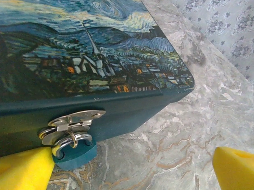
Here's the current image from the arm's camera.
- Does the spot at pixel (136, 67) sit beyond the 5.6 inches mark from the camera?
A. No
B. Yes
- A. No
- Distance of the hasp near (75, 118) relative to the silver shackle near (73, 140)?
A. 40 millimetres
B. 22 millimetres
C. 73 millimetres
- B. 22 millimetres
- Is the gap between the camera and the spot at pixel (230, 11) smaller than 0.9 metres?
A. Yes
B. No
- A. Yes
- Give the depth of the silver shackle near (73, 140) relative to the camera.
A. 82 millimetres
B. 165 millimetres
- A. 82 millimetres
